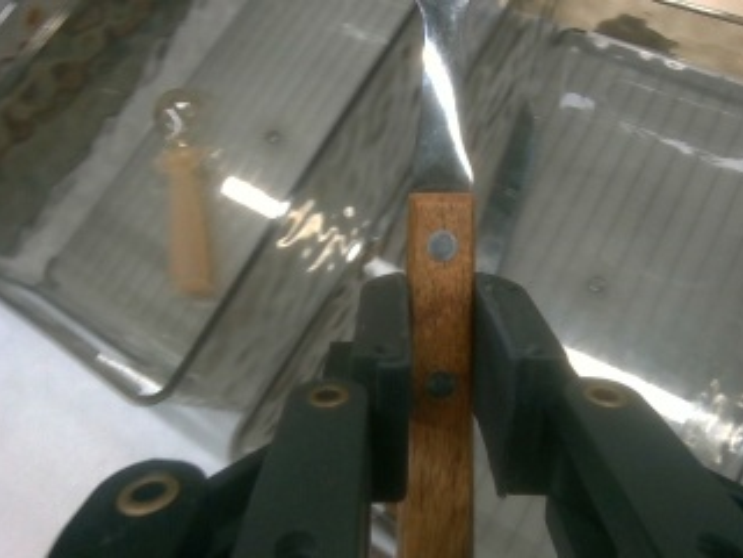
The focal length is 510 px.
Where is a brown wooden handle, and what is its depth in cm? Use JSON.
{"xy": [191, 266], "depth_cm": 24.9}
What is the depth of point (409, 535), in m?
0.09
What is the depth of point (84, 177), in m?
0.29
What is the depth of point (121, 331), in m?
0.26
